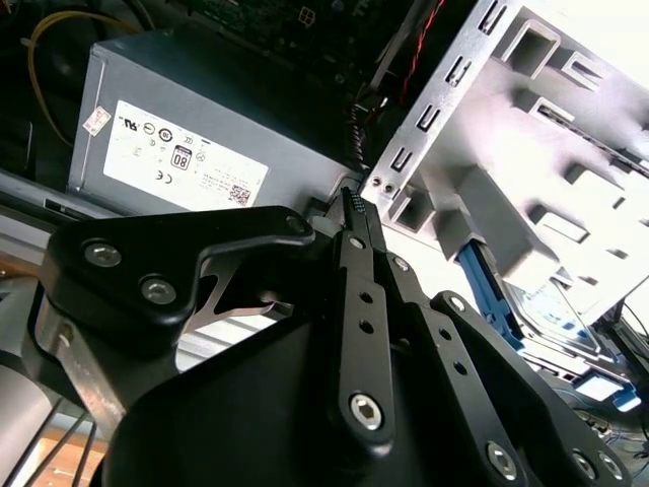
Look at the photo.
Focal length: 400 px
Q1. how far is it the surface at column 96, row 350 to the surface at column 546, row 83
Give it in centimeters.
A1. About 36.2 centimetres.

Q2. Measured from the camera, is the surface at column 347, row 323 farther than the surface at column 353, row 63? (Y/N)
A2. N.

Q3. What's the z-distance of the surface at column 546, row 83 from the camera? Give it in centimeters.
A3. About 31.9 centimetres.

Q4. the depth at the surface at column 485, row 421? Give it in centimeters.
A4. About 7.0 centimetres.

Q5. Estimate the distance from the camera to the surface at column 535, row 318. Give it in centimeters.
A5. About 29.2 centimetres.

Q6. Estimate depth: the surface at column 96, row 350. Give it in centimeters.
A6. About 6.9 centimetres.

